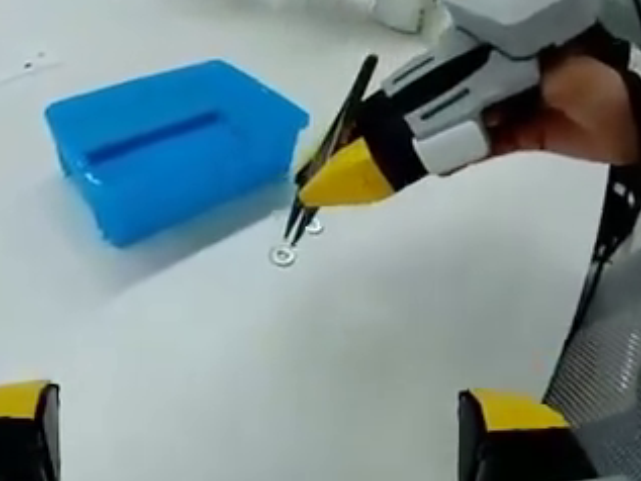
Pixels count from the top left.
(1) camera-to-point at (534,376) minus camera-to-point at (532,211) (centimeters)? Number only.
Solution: -12.8
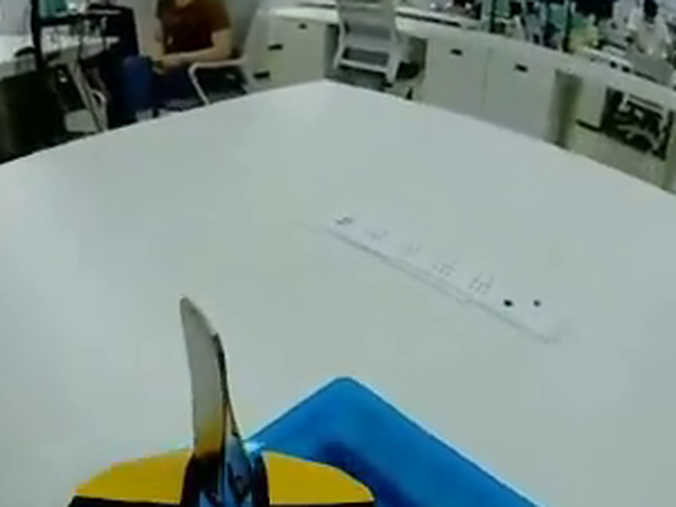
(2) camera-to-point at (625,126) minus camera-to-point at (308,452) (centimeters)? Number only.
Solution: 329.2
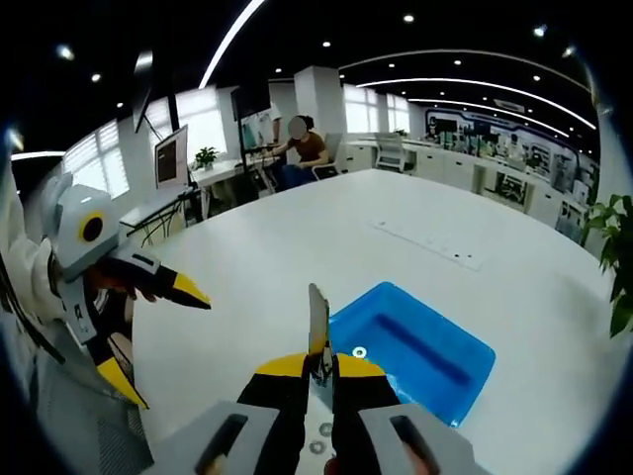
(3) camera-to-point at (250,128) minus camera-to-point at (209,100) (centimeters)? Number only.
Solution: -135.0
